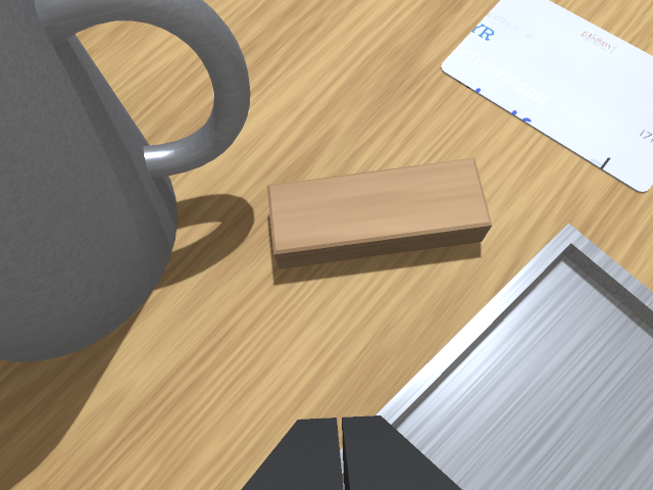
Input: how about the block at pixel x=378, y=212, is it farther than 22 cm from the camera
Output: nope
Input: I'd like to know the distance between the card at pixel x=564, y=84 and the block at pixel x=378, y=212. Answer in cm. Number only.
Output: 9.4
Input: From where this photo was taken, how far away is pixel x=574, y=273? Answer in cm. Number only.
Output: 16.8
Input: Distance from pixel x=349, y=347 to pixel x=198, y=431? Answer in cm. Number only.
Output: 5.2
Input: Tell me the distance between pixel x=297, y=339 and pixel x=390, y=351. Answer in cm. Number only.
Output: 3.0
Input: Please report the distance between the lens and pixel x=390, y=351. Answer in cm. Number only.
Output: 16.5
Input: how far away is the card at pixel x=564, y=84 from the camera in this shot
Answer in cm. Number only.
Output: 19.6
